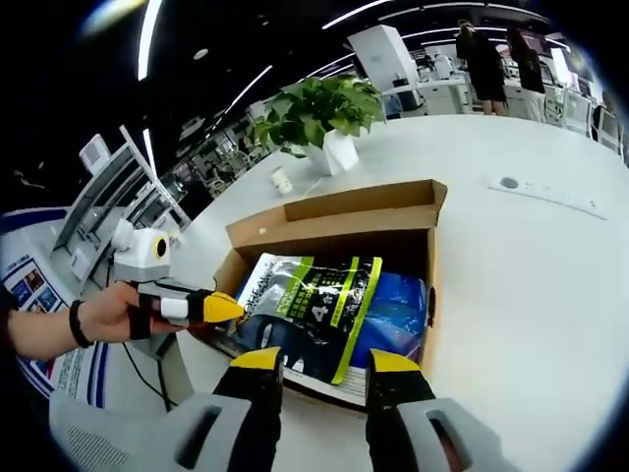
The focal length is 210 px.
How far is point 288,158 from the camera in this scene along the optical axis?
1.085m

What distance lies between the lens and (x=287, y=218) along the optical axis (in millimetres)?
433

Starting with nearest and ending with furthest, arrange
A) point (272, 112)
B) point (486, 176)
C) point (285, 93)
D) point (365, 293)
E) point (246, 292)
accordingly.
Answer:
point (365, 293)
point (246, 292)
point (486, 176)
point (285, 93)
point (272, 112)

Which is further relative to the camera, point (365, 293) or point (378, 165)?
point (378, 165)

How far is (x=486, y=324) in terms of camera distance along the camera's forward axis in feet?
0.509

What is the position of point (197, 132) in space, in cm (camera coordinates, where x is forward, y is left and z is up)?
(438.2, 360.0, 345.5)

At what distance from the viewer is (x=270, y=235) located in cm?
32.6

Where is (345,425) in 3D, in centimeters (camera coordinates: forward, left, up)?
(15.3, -2.2, -17.1)

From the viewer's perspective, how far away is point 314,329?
6.67 inches

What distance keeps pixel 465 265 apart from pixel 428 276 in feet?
0.384

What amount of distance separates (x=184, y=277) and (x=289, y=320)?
0.616 meters

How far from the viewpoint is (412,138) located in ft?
1.846

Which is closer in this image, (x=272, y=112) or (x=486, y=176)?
(x=486, y=176)

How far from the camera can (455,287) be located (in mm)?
203

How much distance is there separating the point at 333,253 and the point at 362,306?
86 millimetres

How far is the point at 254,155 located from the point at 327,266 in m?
5.406

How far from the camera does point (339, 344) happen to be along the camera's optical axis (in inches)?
6.01
